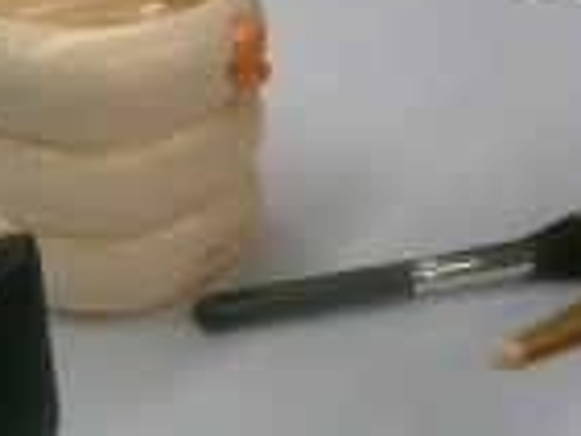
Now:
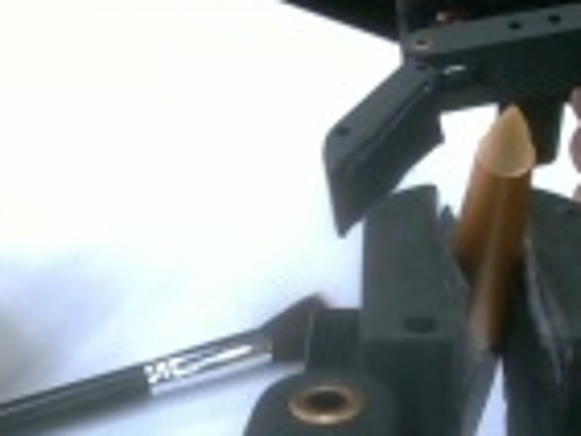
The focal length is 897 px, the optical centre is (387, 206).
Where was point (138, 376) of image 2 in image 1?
[406, 271]
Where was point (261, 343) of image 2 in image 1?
[523, 254]
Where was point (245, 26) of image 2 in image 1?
[491, 2]
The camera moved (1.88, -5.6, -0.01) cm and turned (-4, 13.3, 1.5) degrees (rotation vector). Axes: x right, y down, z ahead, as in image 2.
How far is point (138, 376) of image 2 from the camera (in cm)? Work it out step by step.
Match in image 1: (406, 271)
Lens distortion: small
With the camera's turn undone = (406, 271) rotated by (4, -13.3, -1.5) degrees = (196, 211)
Disparity in y = 211 - 376 = -165 px
Pixels from centre = 211 - 206 = 5 px
Depth = (focal length · move down - pixels from centre · move ahead) / disparity = (897 · (-5.6) - 5 · (-0.01)) / (-165) = (-5023.2 - (-0.05)) / (-165) = -5023.15 / (-165) = 30.4 cm
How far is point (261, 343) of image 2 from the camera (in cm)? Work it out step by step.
Match in image 1: (523, 254)
Lens distortion: small
With the camera's turn undone = (523, 254) rotated by (4, -13.3, -1.5) degrees = (314, 190)
Disparity in y = 190 - 343 = -153 px
Pixels from centre = 190 - 206 = -16 px
Depth = (focal length · move down - pixels from centre · move ahead) / disparity = (897 · (-5.6) - (-16) · (-0.01)) / (-153) = (-5023.2 - 0.16) / (-153) = -5023.36 / (-153) = 32.8 cm
